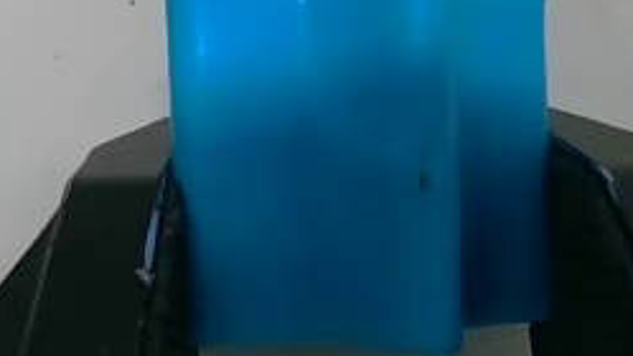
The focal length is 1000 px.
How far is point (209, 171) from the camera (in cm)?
8.2
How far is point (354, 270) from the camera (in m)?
0.078
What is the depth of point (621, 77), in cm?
10.4
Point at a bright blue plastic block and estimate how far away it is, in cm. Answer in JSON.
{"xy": [354, 108], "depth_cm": 7.9}
